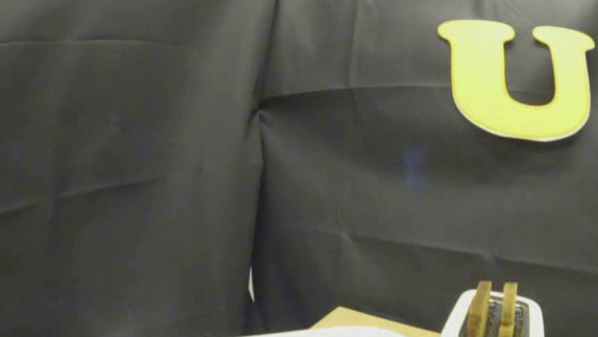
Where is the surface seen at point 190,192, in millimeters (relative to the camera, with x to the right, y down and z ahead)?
(-270, 56, 797)

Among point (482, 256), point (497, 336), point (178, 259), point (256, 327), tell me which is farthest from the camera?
point (256, 327)

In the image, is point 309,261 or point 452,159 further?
point 309,261

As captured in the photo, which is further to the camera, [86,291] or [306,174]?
[306,174]

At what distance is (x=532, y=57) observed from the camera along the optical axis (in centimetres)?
55.8

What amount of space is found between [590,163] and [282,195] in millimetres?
736

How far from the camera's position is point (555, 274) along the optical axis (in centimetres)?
50.1

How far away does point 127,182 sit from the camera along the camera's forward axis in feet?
2.29

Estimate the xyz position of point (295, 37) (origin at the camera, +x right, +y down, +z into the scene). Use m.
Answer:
(-0.019, -0.430, 0.883)

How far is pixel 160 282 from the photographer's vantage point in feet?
2.36

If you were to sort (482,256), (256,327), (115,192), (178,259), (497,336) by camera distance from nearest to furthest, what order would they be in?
1. (497,336)
2. (482,256)
3. (115,192)
4. (178,259)
5. (256,327)

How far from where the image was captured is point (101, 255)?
2.093 feet

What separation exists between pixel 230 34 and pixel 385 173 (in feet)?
2.04

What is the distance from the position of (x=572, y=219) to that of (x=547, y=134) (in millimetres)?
202

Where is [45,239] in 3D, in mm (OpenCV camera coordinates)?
(-554, 121, 556)

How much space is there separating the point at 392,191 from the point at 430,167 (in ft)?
0.35

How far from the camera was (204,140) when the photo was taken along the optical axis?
83.0cm

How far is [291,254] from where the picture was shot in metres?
0.85

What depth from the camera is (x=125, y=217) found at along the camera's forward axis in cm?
68.6

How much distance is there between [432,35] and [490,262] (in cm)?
59.4

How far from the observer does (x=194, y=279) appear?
778mm

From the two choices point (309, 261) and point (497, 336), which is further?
point (309, 261)

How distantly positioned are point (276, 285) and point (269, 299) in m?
0.07
